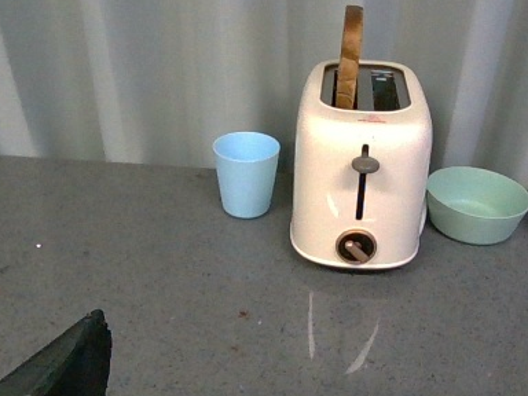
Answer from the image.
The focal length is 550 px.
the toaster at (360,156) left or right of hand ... Right.
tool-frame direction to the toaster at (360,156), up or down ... Down.
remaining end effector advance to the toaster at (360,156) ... 37.3 cm.
